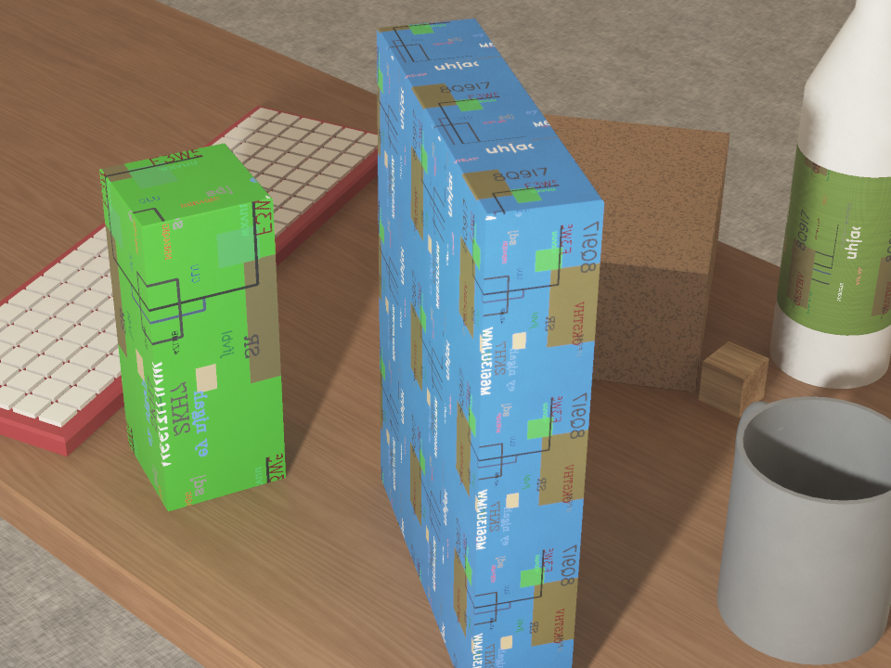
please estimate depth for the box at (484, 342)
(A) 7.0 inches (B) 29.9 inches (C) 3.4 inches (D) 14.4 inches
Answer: (B) 29.9 inches
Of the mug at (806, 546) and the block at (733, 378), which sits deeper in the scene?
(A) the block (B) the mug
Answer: (A) the block
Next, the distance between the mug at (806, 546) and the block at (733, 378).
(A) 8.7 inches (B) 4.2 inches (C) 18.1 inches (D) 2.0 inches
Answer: (A) 8.7 inches
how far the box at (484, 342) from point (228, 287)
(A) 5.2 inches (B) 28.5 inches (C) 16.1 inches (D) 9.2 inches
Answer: (D) 9.2 inches
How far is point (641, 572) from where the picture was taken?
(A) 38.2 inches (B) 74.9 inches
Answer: (A) 38.2 inches
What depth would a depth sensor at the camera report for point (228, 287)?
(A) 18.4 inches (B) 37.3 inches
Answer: (B) 37.3 inches
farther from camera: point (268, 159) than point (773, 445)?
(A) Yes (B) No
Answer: (A) Yes
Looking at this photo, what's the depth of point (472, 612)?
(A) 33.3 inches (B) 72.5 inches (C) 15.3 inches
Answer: (A) 33.3 inches
